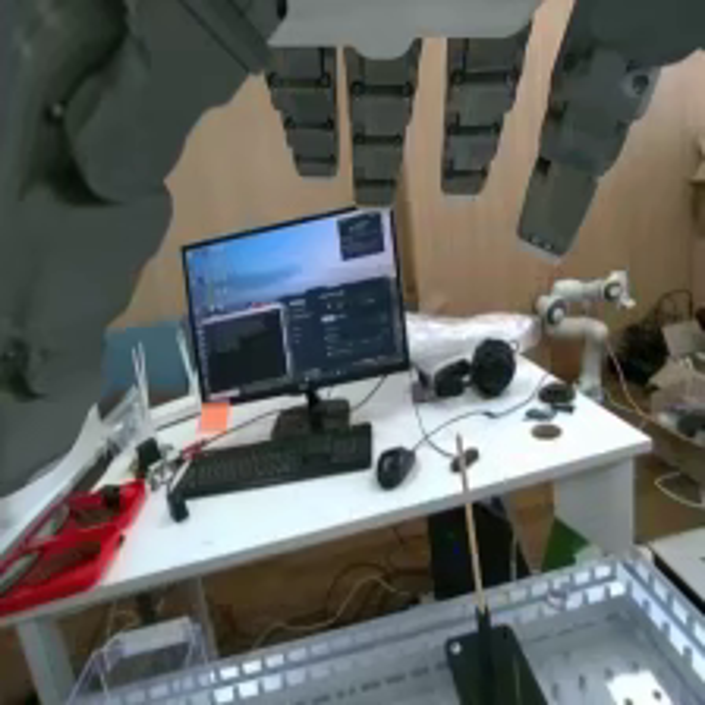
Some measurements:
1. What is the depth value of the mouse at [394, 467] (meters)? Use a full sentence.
Relative to the camera, the mouse at [394, 467] sits at a depth of 0.824 meters.
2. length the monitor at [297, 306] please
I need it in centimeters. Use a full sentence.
The span of the monitor at [297, 306] along its longest direction is 54.0 centimeters.
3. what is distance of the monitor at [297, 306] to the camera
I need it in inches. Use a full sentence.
The camera is separated from the monitor at [297, 306] by 42.6 inches.
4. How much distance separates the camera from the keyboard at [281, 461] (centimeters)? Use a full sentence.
The keyboard at [281, 461] sits 95.7 centimeters from the camera.
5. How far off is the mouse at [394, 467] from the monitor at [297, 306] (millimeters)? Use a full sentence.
Going straight from the monitor at [297, 306] to the mouse at [394, 467] covers 423 millimeters.
